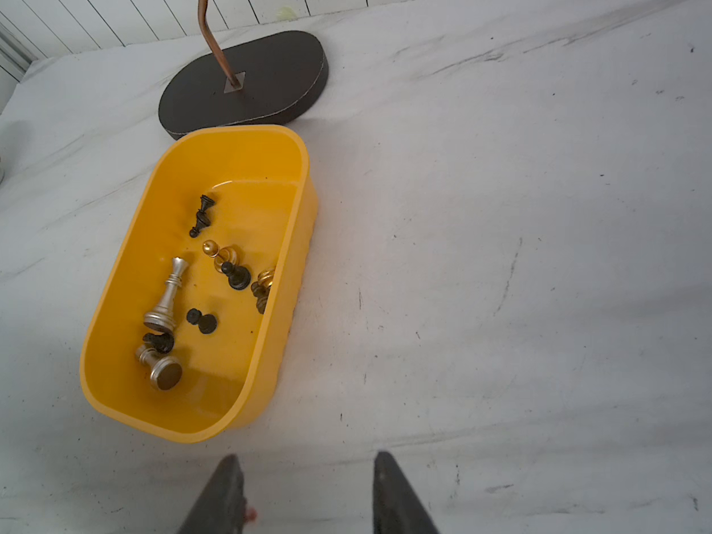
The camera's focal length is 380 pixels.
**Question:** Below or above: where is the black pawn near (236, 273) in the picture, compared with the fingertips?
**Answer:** above

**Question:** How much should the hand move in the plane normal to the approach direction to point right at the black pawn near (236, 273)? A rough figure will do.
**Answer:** left 6 centimeters, then down 8 centimeters

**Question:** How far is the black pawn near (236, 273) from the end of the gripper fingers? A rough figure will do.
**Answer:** ~26 centimeters

